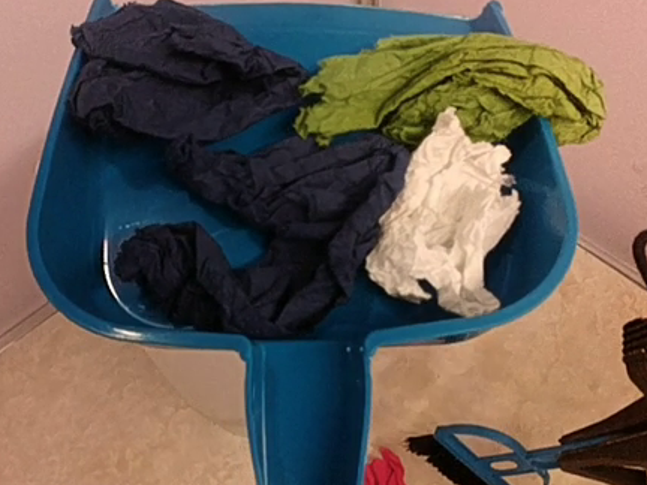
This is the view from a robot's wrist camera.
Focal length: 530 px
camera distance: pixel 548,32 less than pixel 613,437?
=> No
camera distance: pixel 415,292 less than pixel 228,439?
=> Yes
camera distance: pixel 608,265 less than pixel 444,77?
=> No
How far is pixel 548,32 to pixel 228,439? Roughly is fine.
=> 23 inches
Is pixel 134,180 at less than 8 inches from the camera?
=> Yes
